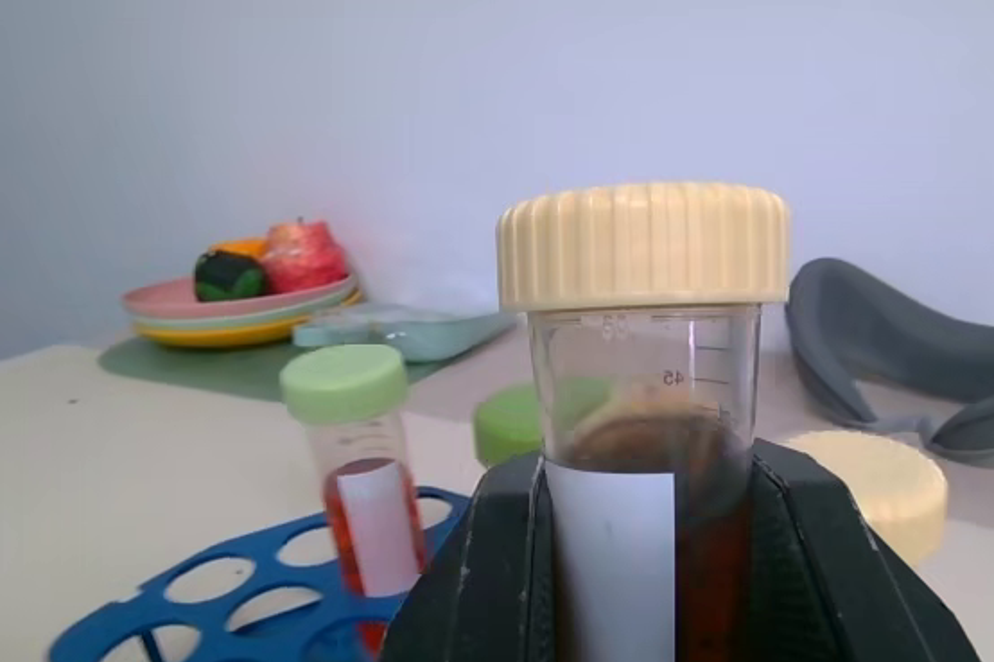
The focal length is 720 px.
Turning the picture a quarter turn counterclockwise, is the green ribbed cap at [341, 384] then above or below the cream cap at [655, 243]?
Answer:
Below
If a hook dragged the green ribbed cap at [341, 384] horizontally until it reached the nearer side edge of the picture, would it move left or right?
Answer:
Left
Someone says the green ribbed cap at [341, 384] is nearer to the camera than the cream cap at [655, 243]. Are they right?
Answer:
No
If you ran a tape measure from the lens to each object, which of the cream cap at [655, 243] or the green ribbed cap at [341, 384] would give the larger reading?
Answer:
The green ribbed cap
